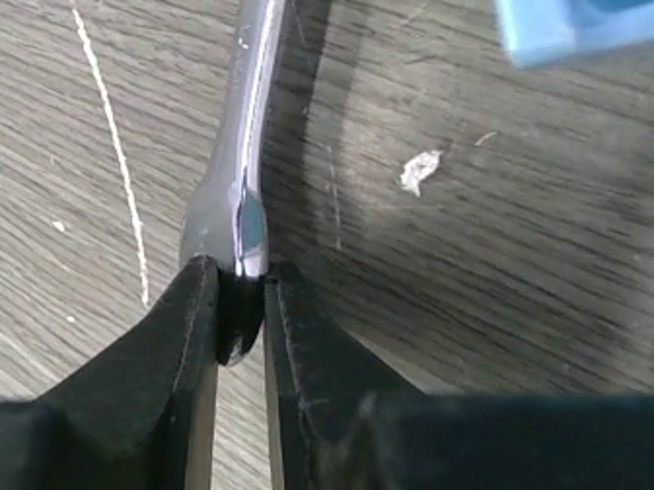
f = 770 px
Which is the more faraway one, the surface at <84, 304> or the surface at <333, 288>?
The surface at <84, 304>
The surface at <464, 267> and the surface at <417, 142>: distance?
23 mm
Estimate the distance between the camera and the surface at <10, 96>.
181 mm
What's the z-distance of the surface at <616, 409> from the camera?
35 mm
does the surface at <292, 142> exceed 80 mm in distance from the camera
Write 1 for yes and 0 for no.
1
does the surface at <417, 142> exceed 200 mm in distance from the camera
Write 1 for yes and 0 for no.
0
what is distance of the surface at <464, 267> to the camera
135 mm
